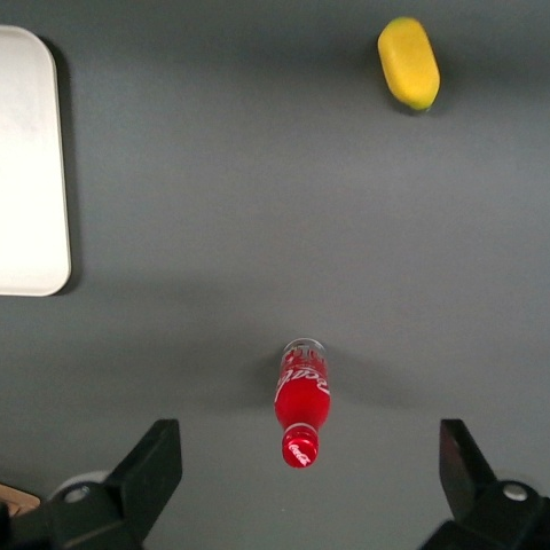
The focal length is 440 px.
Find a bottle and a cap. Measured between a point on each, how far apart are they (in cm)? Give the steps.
Bottle: pixel (303, 394), depth ~ 38.6 cm
Cap: pixel (300, 435), depth ~ 33.9 cm
Offset in the image plane ~ 2.0 cm
Depth offset = 38.6 - 33.9 = 4.7 cm
Straight-line distance = sqrt(offset in the image plane**2 + depth offset**2) = sqrt(2.0**2 + 4.7**2) = 5.1 cm
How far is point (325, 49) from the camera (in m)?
0.441
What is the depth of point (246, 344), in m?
0.500
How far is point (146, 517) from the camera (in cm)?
11.9
